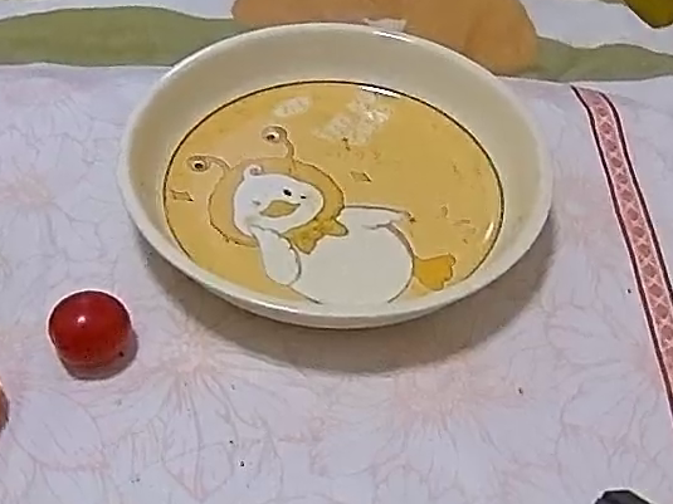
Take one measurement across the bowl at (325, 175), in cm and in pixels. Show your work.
True span ~ 19.5 cm
Edge pixels: (118, 175), (550, 175)
Apparent span = 550 - 118 = 432 px
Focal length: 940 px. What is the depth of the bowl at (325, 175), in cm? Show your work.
Depth = focal length * true span / apparent span = 940 * 19.5 / 432 = 42.4 cm
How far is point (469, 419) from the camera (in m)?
0.37
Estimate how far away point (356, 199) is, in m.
0.44
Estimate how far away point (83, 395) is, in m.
0.37
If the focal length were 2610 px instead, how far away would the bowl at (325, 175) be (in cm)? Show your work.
Depth = focal length * true span / apparent span = 2610 * 19.5 / 432 = 117.8 cm
